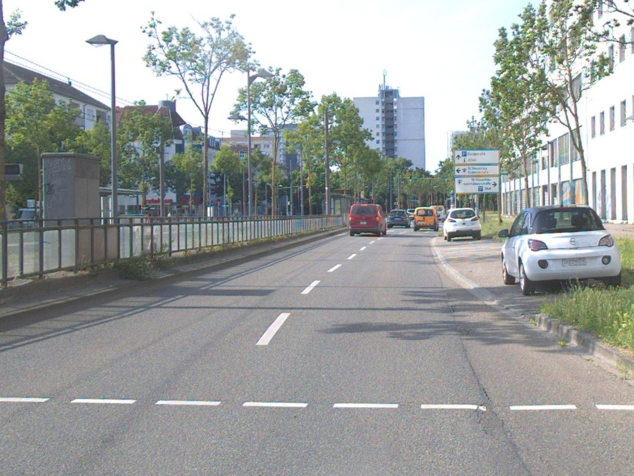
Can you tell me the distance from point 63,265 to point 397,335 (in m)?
6.98

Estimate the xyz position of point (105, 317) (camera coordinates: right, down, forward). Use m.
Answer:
(-3.06, 1.09, 12.46)

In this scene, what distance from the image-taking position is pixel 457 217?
4000 centimetres

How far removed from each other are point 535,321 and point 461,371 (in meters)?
3.36

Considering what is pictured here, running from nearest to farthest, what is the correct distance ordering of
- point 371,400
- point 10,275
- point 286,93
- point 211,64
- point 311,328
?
1. point 371,400
2. point 311,328
3. point 10,275
4. point 211,64
5. point 286,93

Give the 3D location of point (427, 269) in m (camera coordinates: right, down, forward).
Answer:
(2.78, 0.76, 20.96)

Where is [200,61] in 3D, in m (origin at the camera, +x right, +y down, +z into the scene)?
(-3.74, -5.41, 27.11)

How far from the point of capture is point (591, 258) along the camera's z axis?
552 inches

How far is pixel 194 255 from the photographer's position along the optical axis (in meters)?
22.6

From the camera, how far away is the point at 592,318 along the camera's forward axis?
935cm

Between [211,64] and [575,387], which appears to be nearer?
[575,387]

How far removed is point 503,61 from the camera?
976 inches

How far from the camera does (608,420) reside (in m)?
6.03

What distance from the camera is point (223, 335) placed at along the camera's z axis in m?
10.4

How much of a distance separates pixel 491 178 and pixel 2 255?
132 ft

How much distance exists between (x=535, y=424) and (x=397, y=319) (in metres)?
5.71

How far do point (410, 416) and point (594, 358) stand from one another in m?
2.77

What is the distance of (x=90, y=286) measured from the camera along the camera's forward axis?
49.7 ft

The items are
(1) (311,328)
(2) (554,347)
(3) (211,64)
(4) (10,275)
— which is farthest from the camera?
(3) (211,64)

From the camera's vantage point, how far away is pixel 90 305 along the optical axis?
1382cm

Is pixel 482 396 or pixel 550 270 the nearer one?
pixel 482 396

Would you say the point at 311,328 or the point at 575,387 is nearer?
the point at 575,387

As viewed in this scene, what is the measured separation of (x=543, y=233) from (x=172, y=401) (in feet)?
29.1
